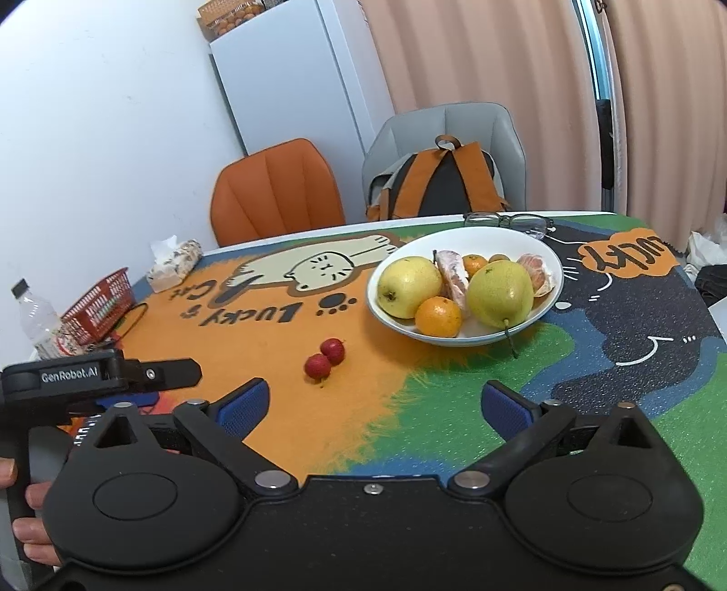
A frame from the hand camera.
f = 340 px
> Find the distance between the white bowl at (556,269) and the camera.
0.304 metres
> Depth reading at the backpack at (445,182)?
0.765 metres
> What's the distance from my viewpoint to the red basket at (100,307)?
0.577 metres
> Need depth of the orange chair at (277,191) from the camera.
1.164 metres
